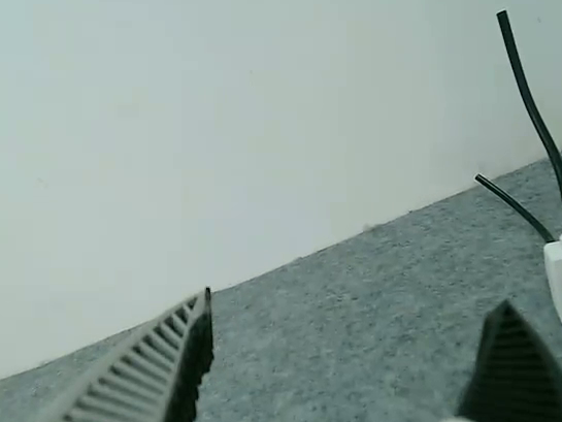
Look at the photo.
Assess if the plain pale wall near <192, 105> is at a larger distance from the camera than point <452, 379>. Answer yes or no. yes
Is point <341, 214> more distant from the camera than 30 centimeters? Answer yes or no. yes
